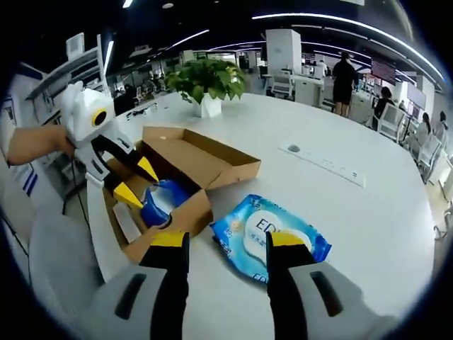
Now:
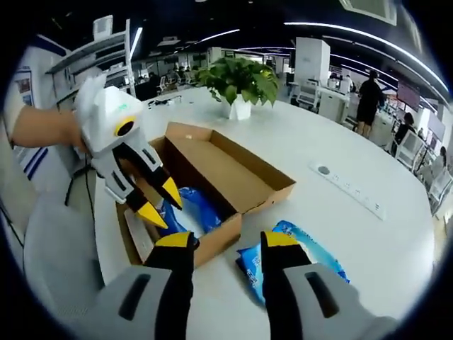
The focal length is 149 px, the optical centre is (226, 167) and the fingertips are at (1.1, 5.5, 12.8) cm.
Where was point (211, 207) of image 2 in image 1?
[183, 190]
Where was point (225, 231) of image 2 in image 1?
[194, 207]
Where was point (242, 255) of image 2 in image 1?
[213, 228]
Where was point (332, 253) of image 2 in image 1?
[304, 219]
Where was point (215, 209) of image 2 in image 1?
[186, 191]
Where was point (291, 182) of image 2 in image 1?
[255, 160]
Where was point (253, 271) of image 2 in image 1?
[226, 242]
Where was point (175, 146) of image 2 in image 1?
[151, 147]
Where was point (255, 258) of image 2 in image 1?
[226, 229]
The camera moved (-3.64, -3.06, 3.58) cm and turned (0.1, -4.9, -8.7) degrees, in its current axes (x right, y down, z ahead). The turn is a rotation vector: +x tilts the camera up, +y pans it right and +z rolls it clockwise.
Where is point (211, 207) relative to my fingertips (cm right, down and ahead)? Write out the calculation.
In image 1: (183, 190)
Lens distortion: small
Without the rotation = (183, 190) rotated by (-0.1, 4.9, 8.7) degrees = (194, 184)
Shift in y = 184 - 207 = -23 px
Pixels from centre = 184 - 167 = 17 px
Depth = (focal length · move down - pixels from centre · move ahead) / shift = (149 · (-3.06) - 17 · 3.58) / (-23) = (-455.94 - 60.86) / (-23) = -516.8 / (-23) = 22.5 cm
Right of the camera ≈ -2.4 cm
Down from the camera ≈ 6.2 cm
From the fingertips = (right, down, depth) - fingertips = (-2.4, 6.2, 22.5) - (1.1, 5.5, 12.8) = (-3.5, 0.7, 9.7) cm
Would closing now pinch that exact spot? no
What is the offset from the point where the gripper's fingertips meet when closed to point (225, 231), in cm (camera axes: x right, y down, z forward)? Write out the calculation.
In image 1: (194, 207)
Lens distortion: too large to triangulate
Depth ≈ 17.8 cm
Right of the camera ≈ -0.2 cm
Down from the camera ≈ 8.2 cm
From the fingertips = (right, down, depth) - fingertips = (-0.2, 8.2, 17.8) - (1.1, 5.5, 12.8) = (-1.3, 2.7, 5.0) cm
Would closing now pinch that exact spot? no
